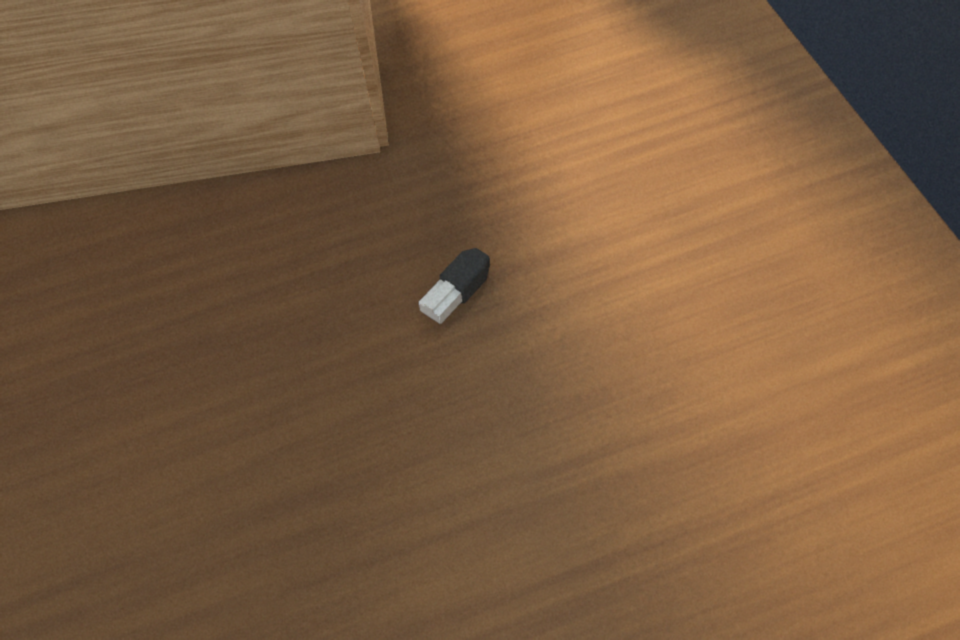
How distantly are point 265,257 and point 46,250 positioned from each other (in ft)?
0.346

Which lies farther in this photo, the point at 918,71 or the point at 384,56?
the point at 918,71

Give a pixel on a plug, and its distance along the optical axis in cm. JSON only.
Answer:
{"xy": [456, 284], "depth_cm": 42.5}

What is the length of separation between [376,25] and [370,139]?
0.093 metres

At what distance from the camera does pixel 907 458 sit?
0.387 metres

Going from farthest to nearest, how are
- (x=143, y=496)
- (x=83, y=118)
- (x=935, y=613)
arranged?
(x=83, y=118), (x=143, y=496), (x=935, y=613)

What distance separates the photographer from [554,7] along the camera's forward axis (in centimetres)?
53.1

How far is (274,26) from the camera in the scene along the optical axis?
16.10 inches

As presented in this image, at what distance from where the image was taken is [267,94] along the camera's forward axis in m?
0.440

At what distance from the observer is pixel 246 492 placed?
396 mm

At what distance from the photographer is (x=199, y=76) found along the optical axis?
0.425m

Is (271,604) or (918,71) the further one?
(918,71)

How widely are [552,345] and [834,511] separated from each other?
0.424ft

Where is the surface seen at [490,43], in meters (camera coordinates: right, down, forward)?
(0.006, -0.145, 0.520)

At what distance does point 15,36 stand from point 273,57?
101 millimetres

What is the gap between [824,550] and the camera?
37.0cm

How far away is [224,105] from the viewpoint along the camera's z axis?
0.442 m

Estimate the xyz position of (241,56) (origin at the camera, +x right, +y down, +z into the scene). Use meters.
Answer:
(-0.101, -0.112, 0.420)
